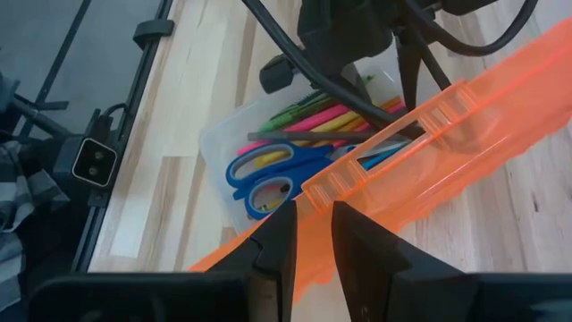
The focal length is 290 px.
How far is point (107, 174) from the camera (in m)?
0.32
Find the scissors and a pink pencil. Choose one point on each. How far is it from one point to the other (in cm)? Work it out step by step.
Scissors: at (287, 173), depth ≈ 27.4 cm
Pink pencil: at (307, 124), depth ≈ 28.1 cm
Gap across the image ≈ 5.0 cm
Depth gap = 28.1 − 27.4 = 0.7 cm
Distance = √(gap across the image² + depth gap²) = √(5.0² + 0.7²) = 5.0 cm
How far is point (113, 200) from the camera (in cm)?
32.2
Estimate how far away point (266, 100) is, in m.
0.33
